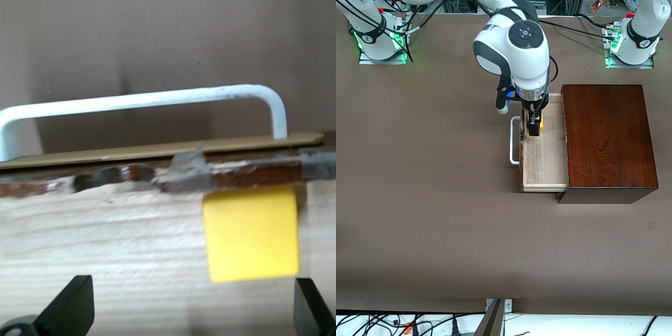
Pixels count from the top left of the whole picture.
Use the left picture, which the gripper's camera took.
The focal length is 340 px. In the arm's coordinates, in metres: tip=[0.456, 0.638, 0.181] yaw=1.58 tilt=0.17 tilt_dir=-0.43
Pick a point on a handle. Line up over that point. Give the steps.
Handle: at (138, 101)
Spot straight below the gripper: (202, 258)
Error right in the image ≈ -0.033 m
Error up in the image ≈ 0.084 m
Image right, in the arm's axes = (cos(yaw), sin(yaw)) = (cos(1.58), sin(1.58)) = (-0.009, 1.000)
Image up, in the arm's axes = (-sin(yaw), cos(yaw)) = (-1.000, -0.009)
Move = error right * image right + error up * image up = -0.033 * (-0.009, 1.000) + 0.084 * (-1.000, -0.009) = (-0.084, -0.034) m
New position = tip + move = (0.456, 0.638) + (-0.084, -0.034) = (0.372, 0.604) m
Distance to move = sqrt((-0.084)^2 + (-0.034)^2) = 0.091 m
Lined up already (within 0.02 m)? 0.091 >= 0.02, so no
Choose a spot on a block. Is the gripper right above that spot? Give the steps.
Block: at (251, 235)
Spot straight below the gripper: (202, 258)
Error right in the image ≈ 0.026 m
Error up in the image ≈ 0.015 m
Image right, in the arm's axes = (cos(yaw), sin(yaw)) = (cos(1.58), sin(1.58)) = (-0.009, 1.000)
Image up, in the arm's axes = (-sin(yaw), cos(yaw)) = (-1.000, -0.009)
Move = error right * image right + error up * image up = 0.026 * (-0.009, 1.000) + 0.015 * (-1.000, -0.009) = (-0.015, 0.026) m
New position = tip + move = (0.456, 0.638) + (-0.015, 0.026) = (0.441, 0.664) m
Distance to move = sqrt((-0.015)^2 + 0.026^2) = 0.030 m
Lined up (within 0.02 m)? 0.030 >= 0.02, so no
